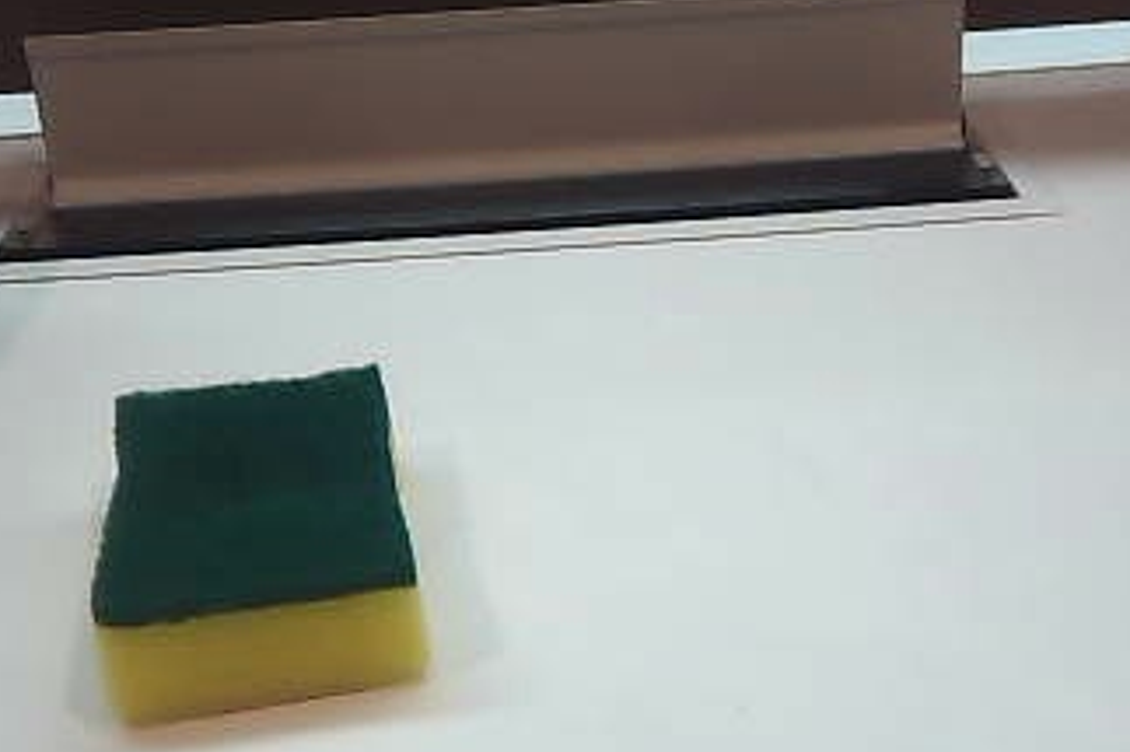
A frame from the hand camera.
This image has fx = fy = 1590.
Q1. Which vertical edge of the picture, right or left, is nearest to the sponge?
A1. left

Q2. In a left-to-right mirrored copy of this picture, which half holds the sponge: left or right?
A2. right

